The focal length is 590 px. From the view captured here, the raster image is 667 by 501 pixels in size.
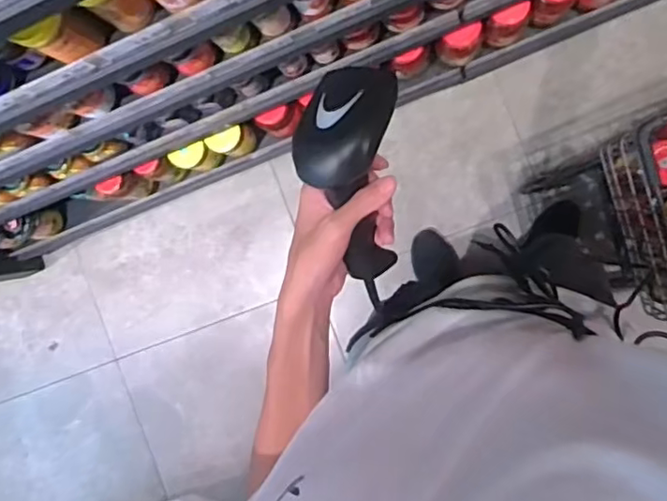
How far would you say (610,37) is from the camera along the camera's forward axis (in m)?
1.435

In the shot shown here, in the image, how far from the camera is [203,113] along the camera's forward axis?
1.169m

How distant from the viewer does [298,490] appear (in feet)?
1.074

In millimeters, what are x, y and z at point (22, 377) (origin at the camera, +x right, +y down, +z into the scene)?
(-876, 357, 1670)

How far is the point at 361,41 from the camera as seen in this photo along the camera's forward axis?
1.108m

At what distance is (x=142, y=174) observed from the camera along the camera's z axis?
1308 millimetres

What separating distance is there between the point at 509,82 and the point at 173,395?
3.901 ft

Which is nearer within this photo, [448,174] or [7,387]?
[448,174]

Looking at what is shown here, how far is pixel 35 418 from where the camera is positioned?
1.665 meters

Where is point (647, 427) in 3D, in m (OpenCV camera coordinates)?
(0.146, 0.082, 0.275)

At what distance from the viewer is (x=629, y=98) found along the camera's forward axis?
1.395 m

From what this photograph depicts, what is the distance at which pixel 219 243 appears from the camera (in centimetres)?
158.4

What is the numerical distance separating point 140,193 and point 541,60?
102.6 centimetres

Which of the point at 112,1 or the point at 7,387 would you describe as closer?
the point at 112,1

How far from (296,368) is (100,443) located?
137.3 centimetres

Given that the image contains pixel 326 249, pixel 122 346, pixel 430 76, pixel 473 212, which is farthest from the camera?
pixel 122 346

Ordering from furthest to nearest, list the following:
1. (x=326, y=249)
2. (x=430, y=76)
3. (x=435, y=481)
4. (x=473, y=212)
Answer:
(x=473, y=212) > (x=430, y=76) > (x=326, y=249) > (x=435, y=481)

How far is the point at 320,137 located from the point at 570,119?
1187 mm

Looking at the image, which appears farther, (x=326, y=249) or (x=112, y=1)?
(x=112, y=1)

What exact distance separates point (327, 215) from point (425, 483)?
0.711 ft

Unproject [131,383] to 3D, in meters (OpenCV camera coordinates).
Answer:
(-0.553, 0.363, 1.627)

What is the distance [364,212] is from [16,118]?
0.636 meters

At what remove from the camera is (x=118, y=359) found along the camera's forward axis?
1.651 m
